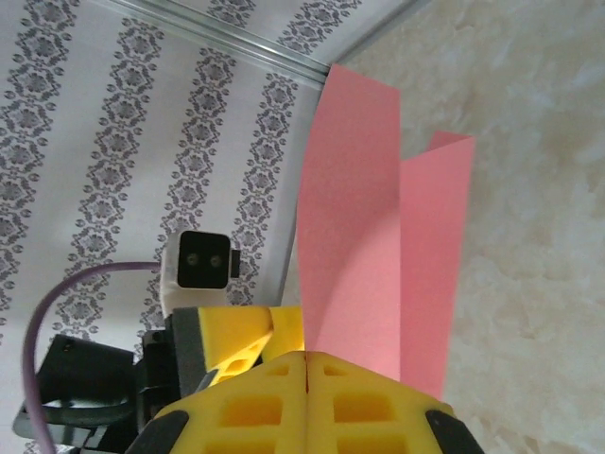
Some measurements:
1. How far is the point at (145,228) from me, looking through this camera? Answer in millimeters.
Approximately 670 millimeters
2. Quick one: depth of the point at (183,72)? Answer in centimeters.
Approximately 68.2 centimeters
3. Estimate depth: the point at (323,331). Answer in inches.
Approximately 4.1 inches
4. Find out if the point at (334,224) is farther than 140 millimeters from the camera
No
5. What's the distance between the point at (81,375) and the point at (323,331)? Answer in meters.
Approximately 0.230 meters
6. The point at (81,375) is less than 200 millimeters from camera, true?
No
